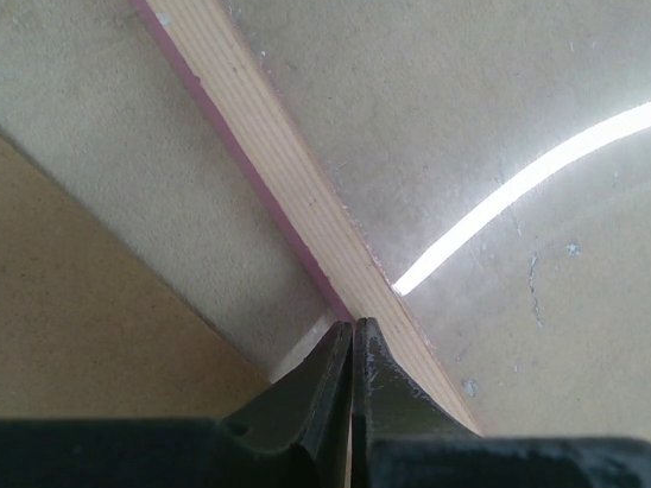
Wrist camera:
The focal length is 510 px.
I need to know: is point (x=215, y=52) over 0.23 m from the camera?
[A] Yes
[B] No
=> [B] No
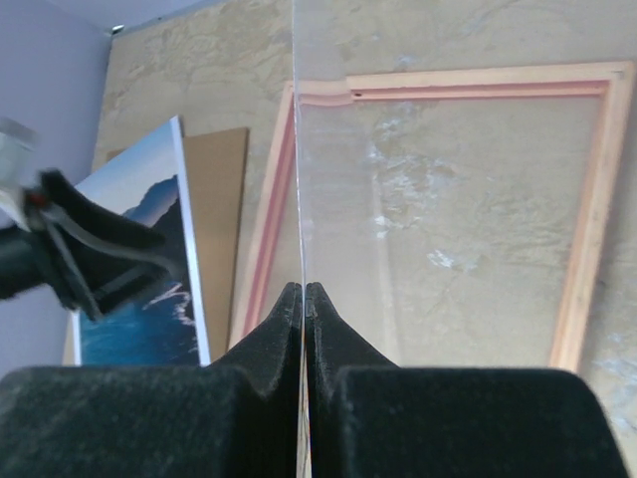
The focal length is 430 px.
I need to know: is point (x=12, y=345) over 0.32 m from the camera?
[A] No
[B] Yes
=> [B] Yes
